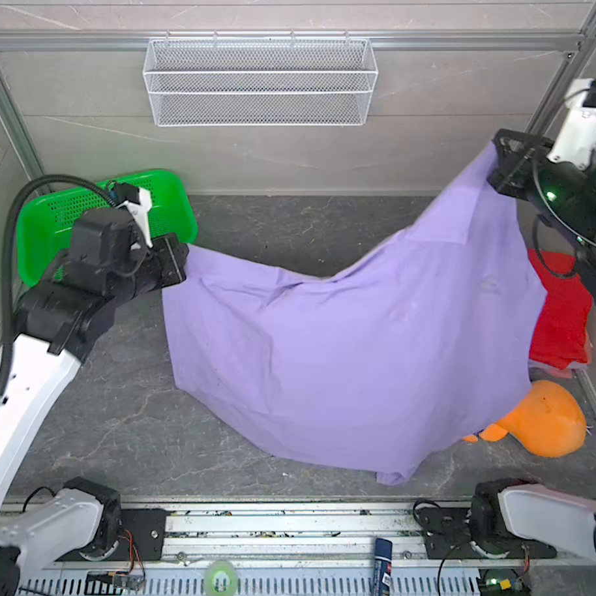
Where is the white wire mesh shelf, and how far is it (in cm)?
(178, 89), 89.7 cm
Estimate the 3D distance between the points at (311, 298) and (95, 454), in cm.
48.5
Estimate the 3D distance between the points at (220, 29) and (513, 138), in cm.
58.8
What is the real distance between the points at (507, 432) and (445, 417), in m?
0.164
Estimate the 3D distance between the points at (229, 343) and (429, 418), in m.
0.333
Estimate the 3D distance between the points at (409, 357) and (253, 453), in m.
0.332
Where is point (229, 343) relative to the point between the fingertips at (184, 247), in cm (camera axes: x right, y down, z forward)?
6.7, 15.1, 2.3
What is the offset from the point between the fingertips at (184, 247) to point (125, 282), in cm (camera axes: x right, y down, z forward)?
-4.6, 3.7, -16.0
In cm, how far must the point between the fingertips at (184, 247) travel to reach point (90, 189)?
18.5
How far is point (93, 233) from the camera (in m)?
0.491
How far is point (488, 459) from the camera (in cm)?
82.8
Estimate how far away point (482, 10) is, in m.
0.907
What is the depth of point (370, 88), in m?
0.892
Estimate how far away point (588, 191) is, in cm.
44.8
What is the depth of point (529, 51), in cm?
96.6
